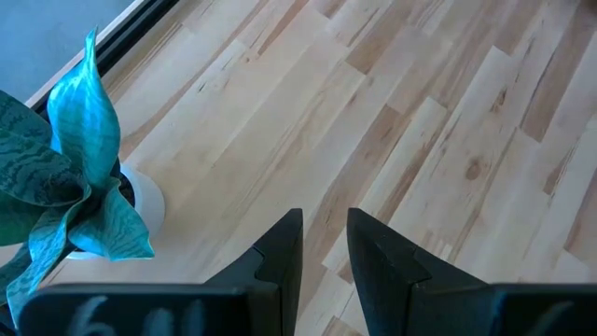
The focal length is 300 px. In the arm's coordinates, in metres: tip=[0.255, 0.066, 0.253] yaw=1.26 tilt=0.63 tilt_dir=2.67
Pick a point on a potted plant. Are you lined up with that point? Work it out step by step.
Potted plant: at (75, 177)
Where the gripper would land, going straight down: (286, 244)
Offset right in the image: about -0.160 m
Offset up in the image: about 0.042 m
Image right, in the arm's axes = (cos(yaw), sin(yaw)) = (cos(1.26), sin(1.26)) = (0.306, 0.952)
Image up, in the arm's axes = (-sin(yaw), cos(yaw)) = (-0.952, 0.306)
Move = offset right * image right + offset up * image up = -0.160 * (0.306, 0.952) + 0.042 * (-0.952, 0.306) = (-0.089, -0.139) m
Target = tip + move = (0.255, 0.066) + (-0.089, -0.139) = (0.166, -0.073) m
Length of the move = sqrt((-0.089)^2 + (-0.139)^2) = 0.165 m
Lined up (within 0.02 m)? 0.165 >= 0.02, so no
